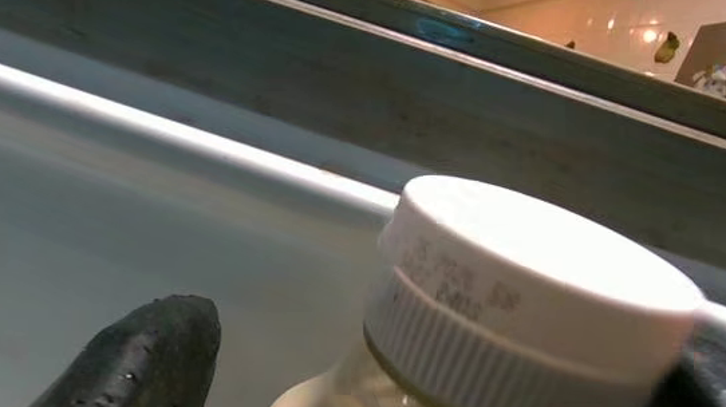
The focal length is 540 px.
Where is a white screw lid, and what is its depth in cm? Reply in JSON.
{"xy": [528, 317], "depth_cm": 6.1}
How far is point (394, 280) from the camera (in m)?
0.071
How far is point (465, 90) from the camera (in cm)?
13.2
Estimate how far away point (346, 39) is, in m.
0.133
